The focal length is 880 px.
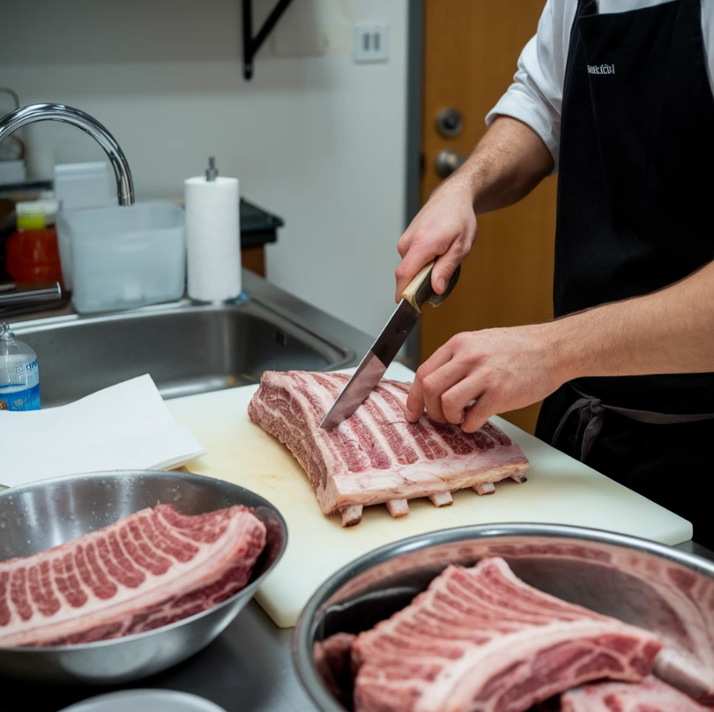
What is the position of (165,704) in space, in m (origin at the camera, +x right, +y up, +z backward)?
(-0.15, -0.27, -0.67)

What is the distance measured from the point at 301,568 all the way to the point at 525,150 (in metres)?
0.99

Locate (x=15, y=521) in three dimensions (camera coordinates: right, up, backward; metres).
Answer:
(-0.38, -0.18, -0.97)

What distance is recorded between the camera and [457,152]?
3.25 metres

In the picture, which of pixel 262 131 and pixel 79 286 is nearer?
pixel 79 286

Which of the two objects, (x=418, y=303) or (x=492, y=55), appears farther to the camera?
(x=492, y=55)

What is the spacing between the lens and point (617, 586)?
820 mm

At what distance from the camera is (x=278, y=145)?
295 cm

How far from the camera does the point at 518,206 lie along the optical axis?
3.32 metres

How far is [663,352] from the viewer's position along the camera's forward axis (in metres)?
1.13

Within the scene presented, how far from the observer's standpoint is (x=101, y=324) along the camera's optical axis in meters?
1.91

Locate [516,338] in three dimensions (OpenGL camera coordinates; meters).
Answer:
(0.22, 0.02, -1.21)

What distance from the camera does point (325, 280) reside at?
3.23 meters

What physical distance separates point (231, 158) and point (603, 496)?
2001mm

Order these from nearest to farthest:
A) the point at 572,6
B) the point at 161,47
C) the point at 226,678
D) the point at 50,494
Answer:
the point at 226,678 → the point at 50,494 → the point at 572,6 → the point at 161,47

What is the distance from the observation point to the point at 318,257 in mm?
3184

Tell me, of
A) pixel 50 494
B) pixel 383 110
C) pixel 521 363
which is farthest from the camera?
pixel 383 110

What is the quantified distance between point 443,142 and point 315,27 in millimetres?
650

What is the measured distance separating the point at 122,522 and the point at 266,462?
0.40 meters

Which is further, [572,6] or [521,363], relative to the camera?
[572,6]

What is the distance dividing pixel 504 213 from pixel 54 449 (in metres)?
2.42

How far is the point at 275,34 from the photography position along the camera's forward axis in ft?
9.27

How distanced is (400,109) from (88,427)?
2199mm
